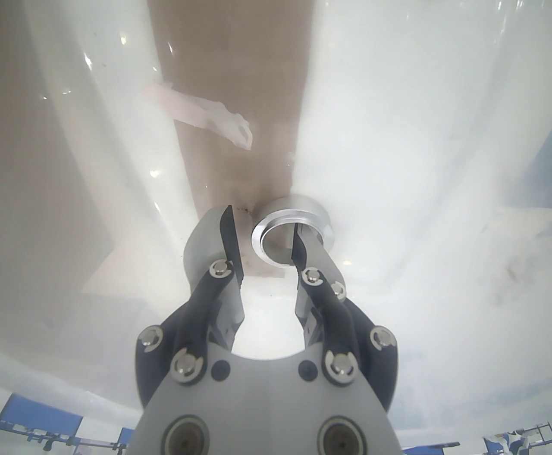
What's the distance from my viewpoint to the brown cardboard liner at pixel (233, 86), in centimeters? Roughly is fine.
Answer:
9 centimeters
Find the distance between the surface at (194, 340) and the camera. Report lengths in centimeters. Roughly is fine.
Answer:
7 centimeters
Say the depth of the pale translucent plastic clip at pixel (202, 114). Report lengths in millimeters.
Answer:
95 millimeters
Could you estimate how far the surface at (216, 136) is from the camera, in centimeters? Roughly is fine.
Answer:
10 centimeters
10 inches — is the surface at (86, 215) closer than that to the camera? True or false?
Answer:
True
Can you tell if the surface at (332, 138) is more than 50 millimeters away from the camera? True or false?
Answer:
True
